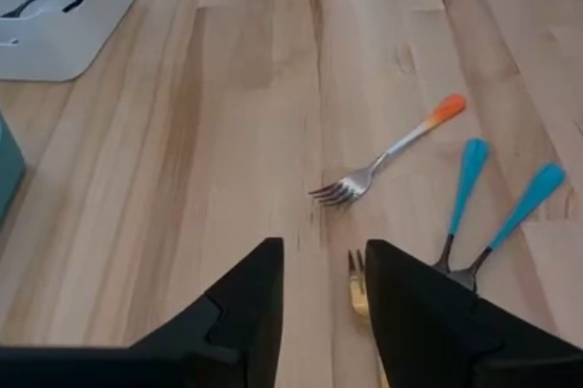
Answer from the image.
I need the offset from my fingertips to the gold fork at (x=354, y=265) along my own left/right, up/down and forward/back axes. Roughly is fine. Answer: Right 3 cm, down 11 cm, forward 19 cm
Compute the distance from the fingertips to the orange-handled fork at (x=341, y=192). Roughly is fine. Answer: 25 cm
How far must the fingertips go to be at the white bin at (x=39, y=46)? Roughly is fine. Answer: 44 cm
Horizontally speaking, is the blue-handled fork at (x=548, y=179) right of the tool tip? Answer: Yes
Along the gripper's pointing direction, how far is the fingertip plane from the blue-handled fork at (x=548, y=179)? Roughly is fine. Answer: 23 cm
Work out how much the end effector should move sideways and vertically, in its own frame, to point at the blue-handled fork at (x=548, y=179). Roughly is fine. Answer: Right 18 cm, down 6 cm
